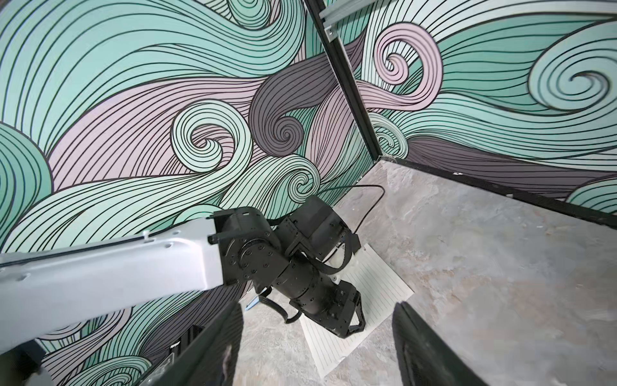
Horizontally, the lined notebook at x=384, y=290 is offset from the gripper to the right.
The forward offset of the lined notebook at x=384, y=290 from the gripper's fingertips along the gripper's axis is 23 cm.
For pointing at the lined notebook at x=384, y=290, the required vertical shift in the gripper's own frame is down.
